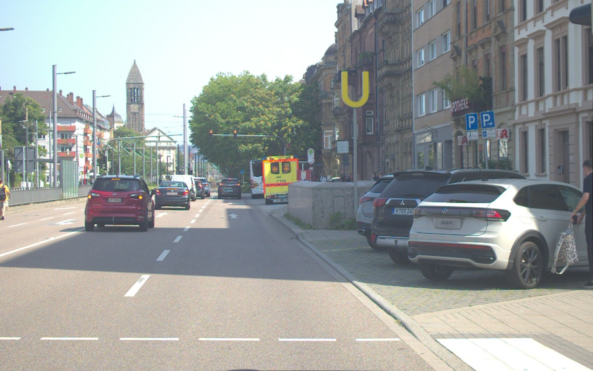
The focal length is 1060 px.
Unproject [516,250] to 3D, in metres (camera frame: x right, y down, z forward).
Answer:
(2.92, 0.89, 13.91)

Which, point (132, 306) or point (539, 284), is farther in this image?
point (539, 284)

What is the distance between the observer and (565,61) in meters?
43.2

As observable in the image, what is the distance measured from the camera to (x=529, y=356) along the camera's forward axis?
8913 millimetres

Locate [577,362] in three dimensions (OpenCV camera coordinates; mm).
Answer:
(2322, 1471, 8696)

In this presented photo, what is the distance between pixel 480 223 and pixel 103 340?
6.23 m

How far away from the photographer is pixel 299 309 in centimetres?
1205

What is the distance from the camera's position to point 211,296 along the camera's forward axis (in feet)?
43.6

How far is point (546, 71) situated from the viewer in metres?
46.2

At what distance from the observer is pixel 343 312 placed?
11863 mm

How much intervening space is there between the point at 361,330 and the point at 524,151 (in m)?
40.6

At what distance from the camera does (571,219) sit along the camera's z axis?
14.8 m

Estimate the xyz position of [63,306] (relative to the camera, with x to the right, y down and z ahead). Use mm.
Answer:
(-2617, 1400, 12001)

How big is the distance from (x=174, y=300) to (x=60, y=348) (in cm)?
384

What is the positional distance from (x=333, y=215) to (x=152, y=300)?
17398 millimetres

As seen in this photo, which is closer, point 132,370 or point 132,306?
point 132,370

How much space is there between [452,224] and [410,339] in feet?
15.4

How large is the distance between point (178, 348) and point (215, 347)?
33 cm

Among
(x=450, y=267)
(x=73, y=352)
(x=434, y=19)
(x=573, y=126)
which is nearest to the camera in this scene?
(x=73, y=352)

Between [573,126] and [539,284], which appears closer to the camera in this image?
[539,284]

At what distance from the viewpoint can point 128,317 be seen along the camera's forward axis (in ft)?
36.6

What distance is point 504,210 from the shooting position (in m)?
13.9

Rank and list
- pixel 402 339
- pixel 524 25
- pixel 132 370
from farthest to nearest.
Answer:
pixel 524 25 → pixel 402 339 → pixel 132 370
